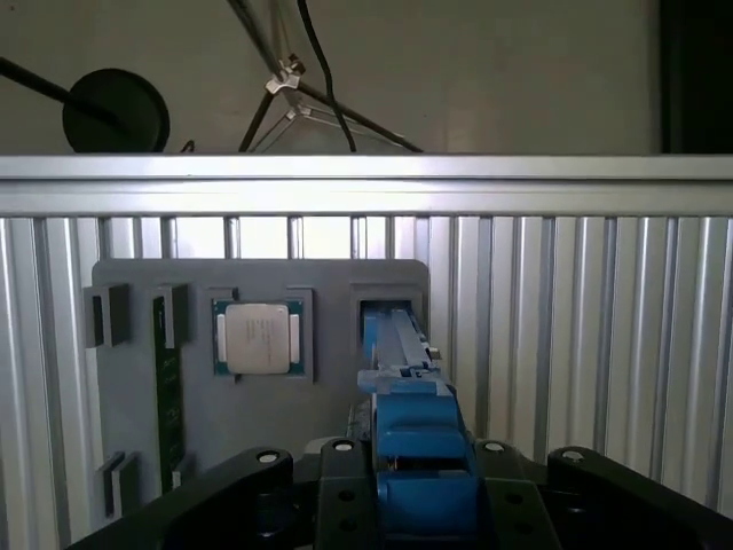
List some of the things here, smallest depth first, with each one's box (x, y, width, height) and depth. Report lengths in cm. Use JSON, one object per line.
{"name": "green RAM module", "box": [152, 297, 34, 197], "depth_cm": 26.7}
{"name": "black tripod", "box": [228, 0, 195, 152], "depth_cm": 72.2}
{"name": "black round stand base", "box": [62, 69, 108, 85], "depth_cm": 106.1}

